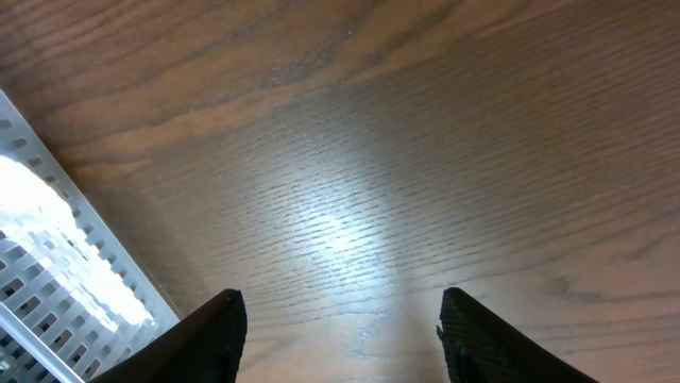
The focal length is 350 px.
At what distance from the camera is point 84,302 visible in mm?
223

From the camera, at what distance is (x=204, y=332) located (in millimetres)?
70

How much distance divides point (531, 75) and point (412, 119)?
0.069 m

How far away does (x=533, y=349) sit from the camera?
6.1 centimetres

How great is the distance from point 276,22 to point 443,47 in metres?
0.093

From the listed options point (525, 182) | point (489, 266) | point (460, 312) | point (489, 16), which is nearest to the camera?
point (460, 312)

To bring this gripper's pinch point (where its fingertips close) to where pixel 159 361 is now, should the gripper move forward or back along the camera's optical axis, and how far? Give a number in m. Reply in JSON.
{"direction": "back", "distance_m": 0.037}

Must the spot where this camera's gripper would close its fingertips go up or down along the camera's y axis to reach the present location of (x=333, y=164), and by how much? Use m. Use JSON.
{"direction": "up", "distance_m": 0.051}

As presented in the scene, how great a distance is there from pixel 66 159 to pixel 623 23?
349 mm

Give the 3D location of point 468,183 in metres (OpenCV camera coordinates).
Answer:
(0.085, -0.004, 0.223)

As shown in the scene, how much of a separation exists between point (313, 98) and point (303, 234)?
0.321ft

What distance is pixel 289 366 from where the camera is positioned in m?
0.313

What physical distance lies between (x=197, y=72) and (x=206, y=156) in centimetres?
5.4

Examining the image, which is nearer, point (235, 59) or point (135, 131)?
point (235, 59)

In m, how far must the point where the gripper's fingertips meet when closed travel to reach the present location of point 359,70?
0.147

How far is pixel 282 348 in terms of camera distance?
303 mm

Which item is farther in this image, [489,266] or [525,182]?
[489,266]

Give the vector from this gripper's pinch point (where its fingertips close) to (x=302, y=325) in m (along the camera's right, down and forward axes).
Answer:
(-0.029, 0.079, 0.195)

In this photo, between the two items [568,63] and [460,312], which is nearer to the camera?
[460,312]

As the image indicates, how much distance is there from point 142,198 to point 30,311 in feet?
0.292

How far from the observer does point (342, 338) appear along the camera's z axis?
11.52 inches

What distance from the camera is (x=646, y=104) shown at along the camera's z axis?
194mm

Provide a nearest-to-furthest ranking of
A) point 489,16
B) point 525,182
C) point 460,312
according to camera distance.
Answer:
1. point 460,312
2. point 489,16
3. point 525,182

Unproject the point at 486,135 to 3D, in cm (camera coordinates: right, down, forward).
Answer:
(9.1, -3.3, 20.9)

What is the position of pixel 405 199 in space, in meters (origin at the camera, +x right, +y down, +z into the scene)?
(0.046, 0.006, 0.232)

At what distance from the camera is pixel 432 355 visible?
0.966ft

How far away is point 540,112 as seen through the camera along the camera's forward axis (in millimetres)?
201
